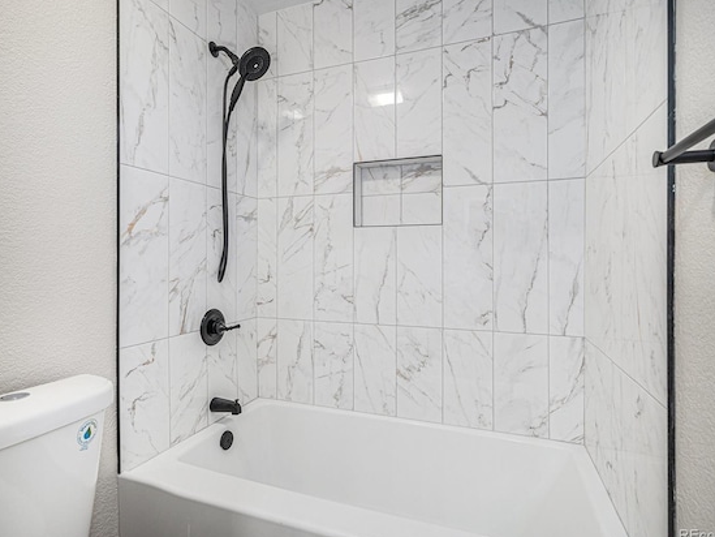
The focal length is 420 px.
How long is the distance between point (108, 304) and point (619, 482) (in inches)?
60.9

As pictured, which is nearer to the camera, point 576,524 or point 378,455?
point 576,524

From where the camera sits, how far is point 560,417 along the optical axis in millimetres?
1614

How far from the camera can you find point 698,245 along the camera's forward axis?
0.65m

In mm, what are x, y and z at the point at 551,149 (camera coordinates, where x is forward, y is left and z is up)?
(1603, -734, 451)

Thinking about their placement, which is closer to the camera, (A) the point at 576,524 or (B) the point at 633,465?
(B) the point at 633,465

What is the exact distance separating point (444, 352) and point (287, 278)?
2.65ft

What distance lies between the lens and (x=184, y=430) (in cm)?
158

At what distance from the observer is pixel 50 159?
3.64 ft

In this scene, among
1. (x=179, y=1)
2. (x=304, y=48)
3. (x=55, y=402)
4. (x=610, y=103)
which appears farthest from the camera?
(x=304, y=48)

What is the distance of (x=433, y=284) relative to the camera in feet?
5.78

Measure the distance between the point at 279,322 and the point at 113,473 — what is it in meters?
0.91

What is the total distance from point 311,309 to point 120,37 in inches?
49.6

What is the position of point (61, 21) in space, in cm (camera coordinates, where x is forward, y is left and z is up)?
(113, 82, 68)

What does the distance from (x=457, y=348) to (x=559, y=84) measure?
3.57 feet

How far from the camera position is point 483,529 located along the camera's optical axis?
160 cm

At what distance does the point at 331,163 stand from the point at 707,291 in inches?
60.2

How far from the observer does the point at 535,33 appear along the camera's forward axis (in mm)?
1609

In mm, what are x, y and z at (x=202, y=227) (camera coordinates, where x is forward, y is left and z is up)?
(1687, 634, 167)

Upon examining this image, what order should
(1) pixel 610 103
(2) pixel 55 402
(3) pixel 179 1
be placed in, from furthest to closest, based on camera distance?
(3) pixel 179 1 → (1) pixel 610 103 → (2) pixel 55 402

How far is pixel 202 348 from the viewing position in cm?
168

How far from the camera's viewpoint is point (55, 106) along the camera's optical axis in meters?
1.12
